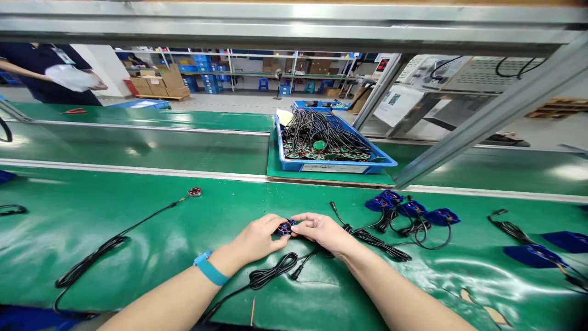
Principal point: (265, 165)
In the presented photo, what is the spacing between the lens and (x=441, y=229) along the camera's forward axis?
0.403 m

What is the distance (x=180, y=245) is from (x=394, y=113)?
1.211 meters

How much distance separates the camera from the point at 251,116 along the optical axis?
41.73 inches

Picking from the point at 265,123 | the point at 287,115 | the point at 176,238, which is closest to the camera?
the point at 176,238

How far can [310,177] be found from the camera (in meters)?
0.501

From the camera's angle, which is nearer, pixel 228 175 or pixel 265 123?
pixel 228 175

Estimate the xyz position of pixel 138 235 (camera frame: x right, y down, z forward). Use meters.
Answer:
(-0.319, 0.235, 0.363)

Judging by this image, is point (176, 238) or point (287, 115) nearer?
point (176, 238)

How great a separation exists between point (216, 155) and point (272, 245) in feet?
1.710

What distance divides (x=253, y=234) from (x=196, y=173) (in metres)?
0.379

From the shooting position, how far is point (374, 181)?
49.5 cm

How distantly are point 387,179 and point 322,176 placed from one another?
0.234 meters

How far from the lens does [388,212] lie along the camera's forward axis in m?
0.421

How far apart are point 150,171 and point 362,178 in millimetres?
797

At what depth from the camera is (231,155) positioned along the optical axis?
0.668 m

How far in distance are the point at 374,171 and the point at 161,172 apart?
78.2 cm

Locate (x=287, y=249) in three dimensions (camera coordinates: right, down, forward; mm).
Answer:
(53, 259, 334)

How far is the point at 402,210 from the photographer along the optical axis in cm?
43.7

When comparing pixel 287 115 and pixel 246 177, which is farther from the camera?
pixel 287 115

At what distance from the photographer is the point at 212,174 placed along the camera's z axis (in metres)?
0.549

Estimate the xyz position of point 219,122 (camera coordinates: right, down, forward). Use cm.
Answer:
(-33.6, -42.3, 106.4)

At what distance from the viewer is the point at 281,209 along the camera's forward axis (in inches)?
16.71

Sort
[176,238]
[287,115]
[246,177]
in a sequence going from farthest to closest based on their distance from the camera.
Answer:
[287,115] → [246,177] → [176,238]
